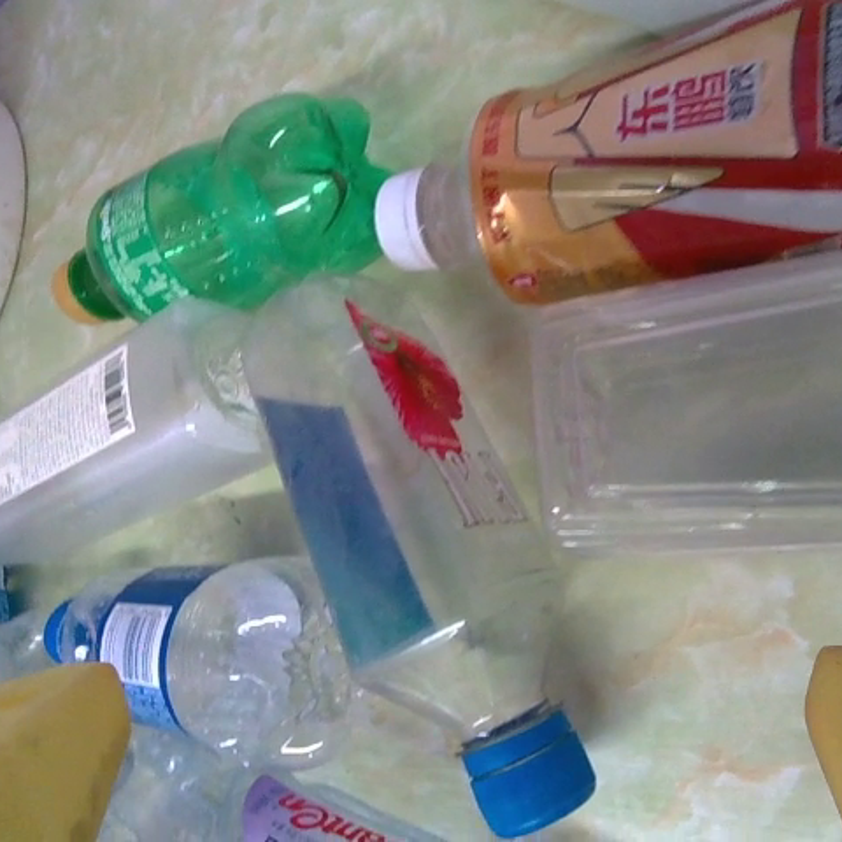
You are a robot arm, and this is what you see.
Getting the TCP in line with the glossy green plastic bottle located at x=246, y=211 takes 7 cm to the left and 4 cm up.
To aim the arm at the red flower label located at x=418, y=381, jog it 1 cm to the left and 0 cm up.
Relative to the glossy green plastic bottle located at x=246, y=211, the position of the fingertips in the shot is lower.
